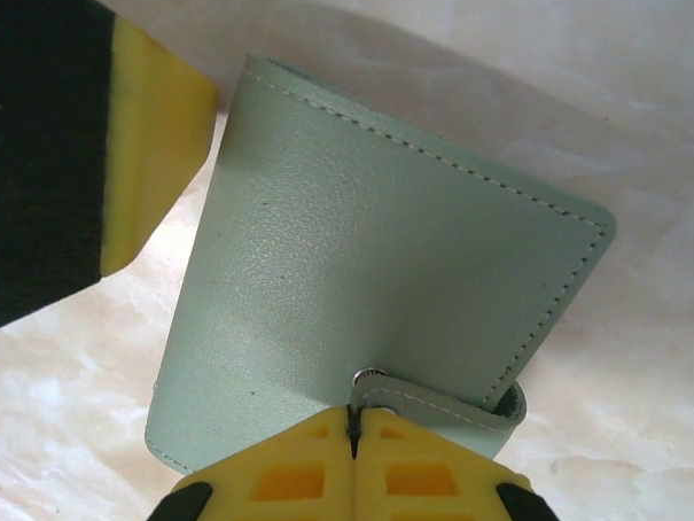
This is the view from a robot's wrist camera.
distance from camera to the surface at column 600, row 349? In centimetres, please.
10

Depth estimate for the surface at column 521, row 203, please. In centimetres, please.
8

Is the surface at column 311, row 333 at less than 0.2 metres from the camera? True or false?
True

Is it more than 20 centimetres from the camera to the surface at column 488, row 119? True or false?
False

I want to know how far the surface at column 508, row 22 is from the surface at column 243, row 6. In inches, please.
2

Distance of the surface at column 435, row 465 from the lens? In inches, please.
3

